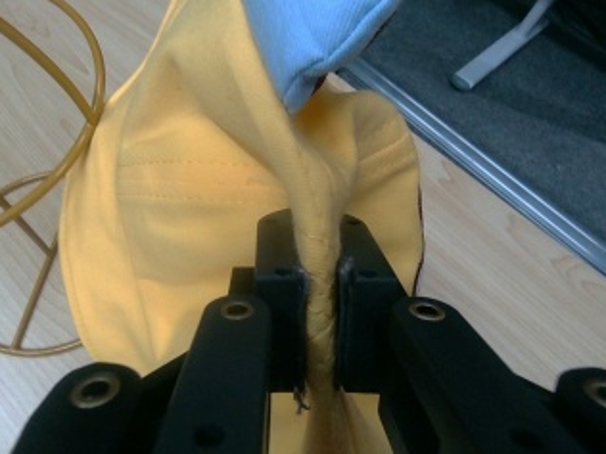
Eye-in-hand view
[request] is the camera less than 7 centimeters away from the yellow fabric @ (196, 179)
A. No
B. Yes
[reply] A.
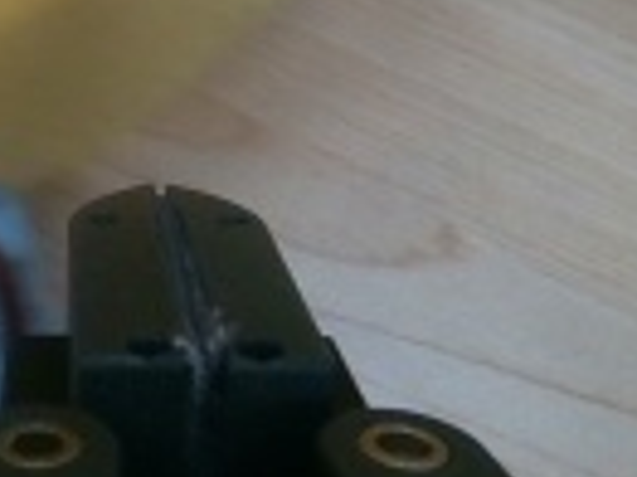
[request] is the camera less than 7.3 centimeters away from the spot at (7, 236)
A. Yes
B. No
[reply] B.
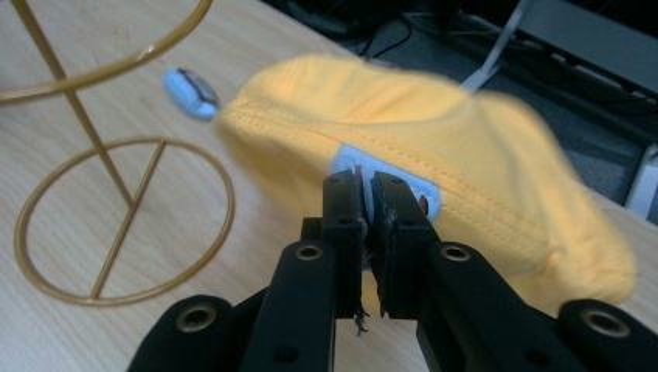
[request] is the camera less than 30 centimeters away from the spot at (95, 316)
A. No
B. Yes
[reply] B.
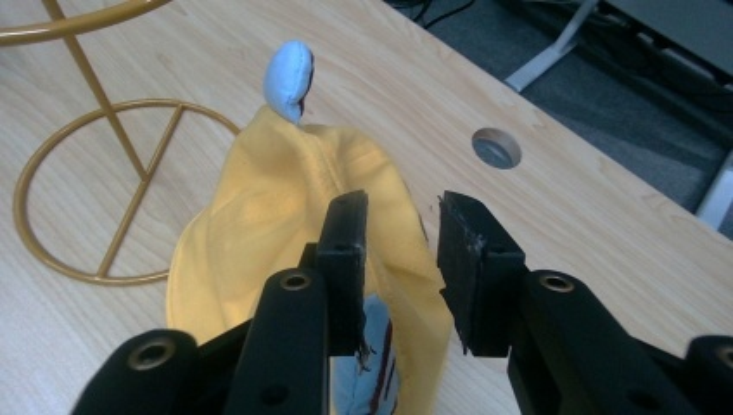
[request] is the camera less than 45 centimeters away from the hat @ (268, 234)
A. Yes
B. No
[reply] A.
